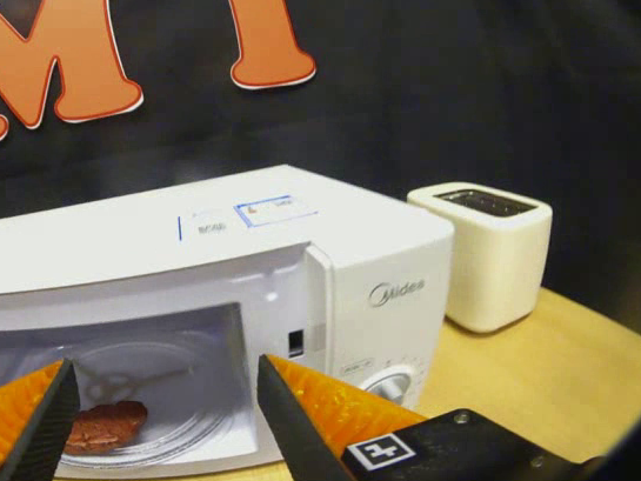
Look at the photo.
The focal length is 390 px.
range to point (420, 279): 20.1 cm.
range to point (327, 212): 26.1 cm.
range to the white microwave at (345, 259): 18.3 cm.
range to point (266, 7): 56.1 cm.
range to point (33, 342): 37.4 cm.
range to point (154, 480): 26.2 cm.
